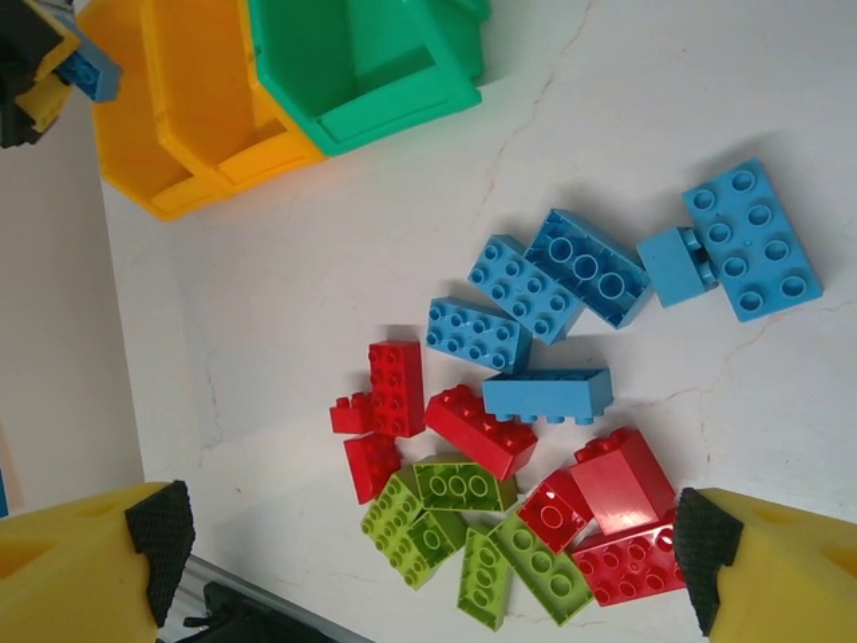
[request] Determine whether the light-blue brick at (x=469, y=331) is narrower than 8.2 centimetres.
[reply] yes
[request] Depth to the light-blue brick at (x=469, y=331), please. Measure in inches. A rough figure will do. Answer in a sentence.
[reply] The distance from the camera to the light-blue brick at (x=469, y=331) is 12 inches.
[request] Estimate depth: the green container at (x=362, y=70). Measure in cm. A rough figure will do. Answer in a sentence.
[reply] The green container at (x=362, y=70) lies at roughly 36 centimetres from the camera.
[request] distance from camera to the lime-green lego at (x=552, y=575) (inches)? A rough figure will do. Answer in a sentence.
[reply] The lime-green lego at (x=552, y=575) sits 12 inches from the camera.
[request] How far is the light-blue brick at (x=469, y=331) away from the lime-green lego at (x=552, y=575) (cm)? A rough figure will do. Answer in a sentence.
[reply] A straight line from the light-blue brick at (x=469, y=331) to the lime-green lego at (x=552, y=575) would be 15 centimetres long.
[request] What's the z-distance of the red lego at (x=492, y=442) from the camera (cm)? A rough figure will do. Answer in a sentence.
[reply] In this image, the depth of the red lego at (x=492, y=442) is roughly 30 centimetres.
